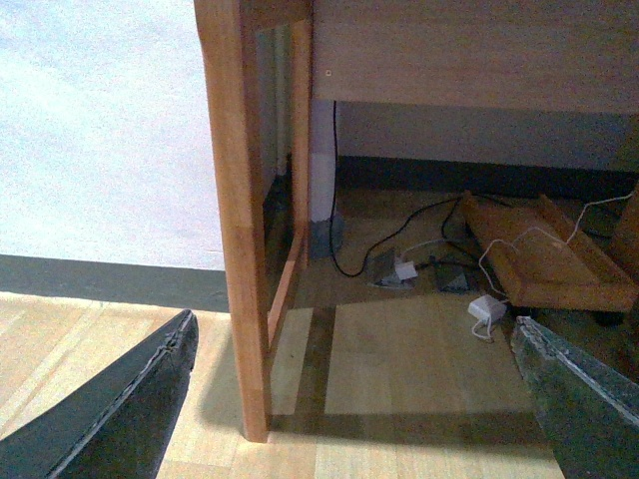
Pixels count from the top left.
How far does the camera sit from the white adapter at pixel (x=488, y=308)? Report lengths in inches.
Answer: 35.6 inches
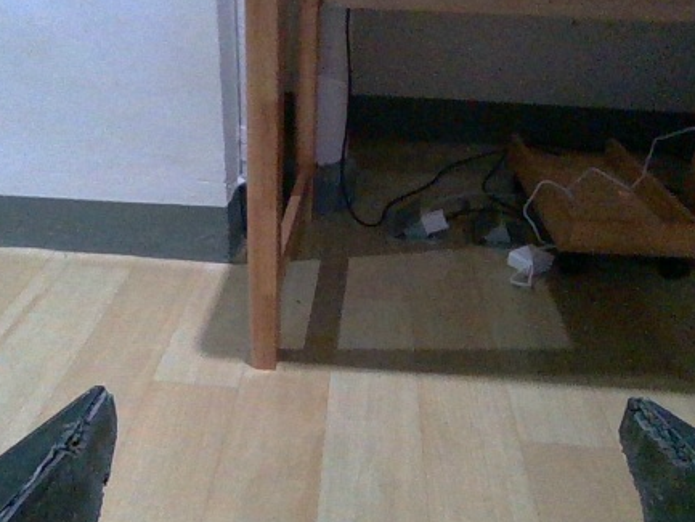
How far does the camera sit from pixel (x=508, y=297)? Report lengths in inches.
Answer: 42.9 inches
